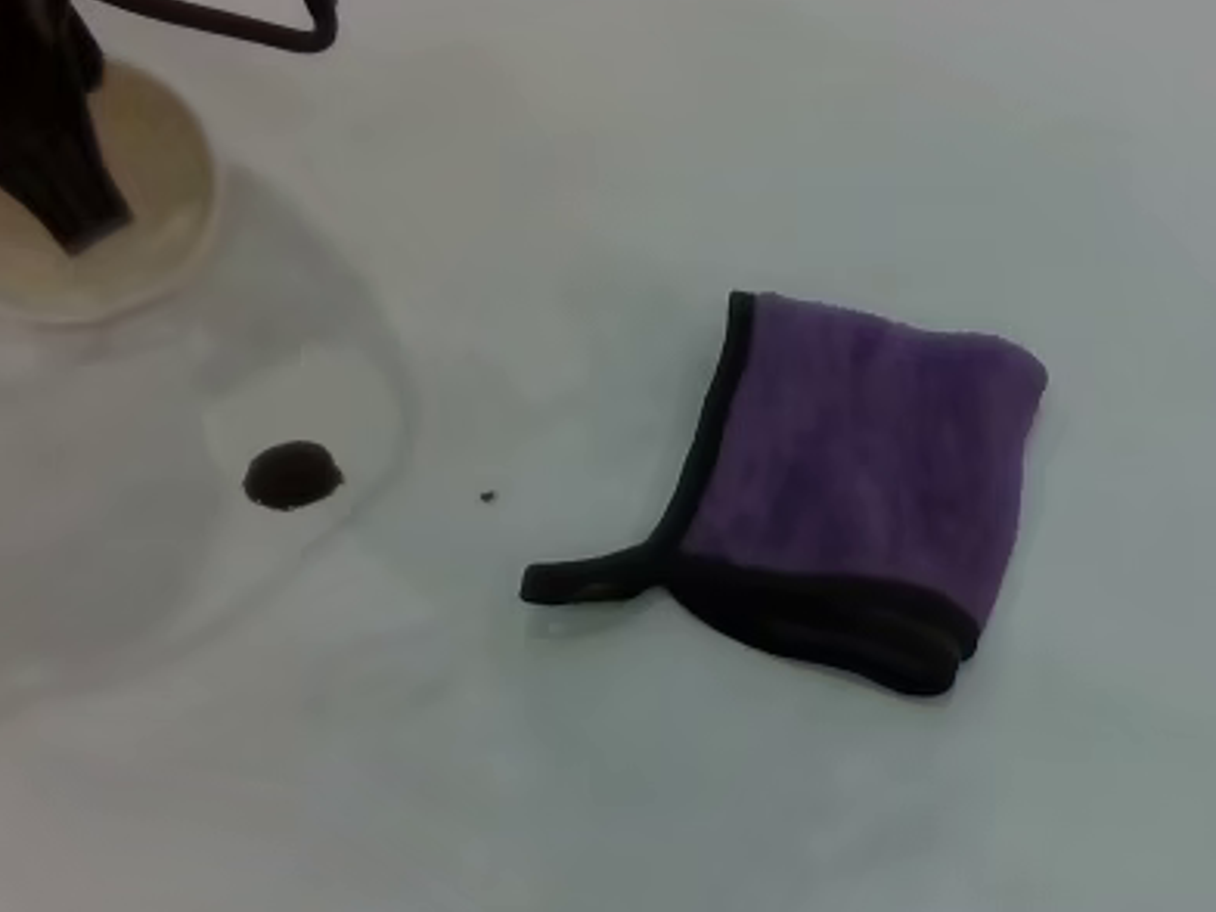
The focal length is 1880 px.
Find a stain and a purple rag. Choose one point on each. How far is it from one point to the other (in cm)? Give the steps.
Stain: at (293, 473), depth ≈ 57.6 cm
Purple rag: at (839, 528), depth ≈ 56.4 cm
Difference in the image plane ≈ 16.7 cm
Depth difference = 57.6 − 56.4 = 1.2 cm
Straight-line distance = √(difference in the image plane² + depth difference²) = √(16.7² + 1.2²) = 16.7 cm
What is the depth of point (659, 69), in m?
0.68
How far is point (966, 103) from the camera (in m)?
0.69
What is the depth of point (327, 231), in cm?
63.0
